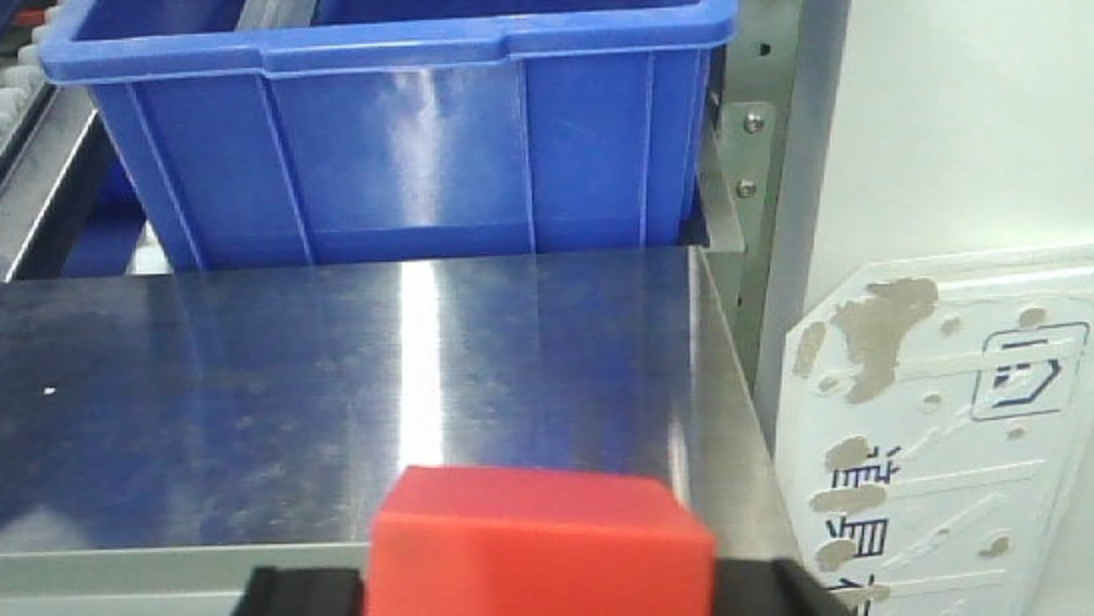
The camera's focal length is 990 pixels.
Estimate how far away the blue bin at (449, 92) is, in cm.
51.6
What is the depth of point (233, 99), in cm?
52.1
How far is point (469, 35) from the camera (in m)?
0.49
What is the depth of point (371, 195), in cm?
57.6
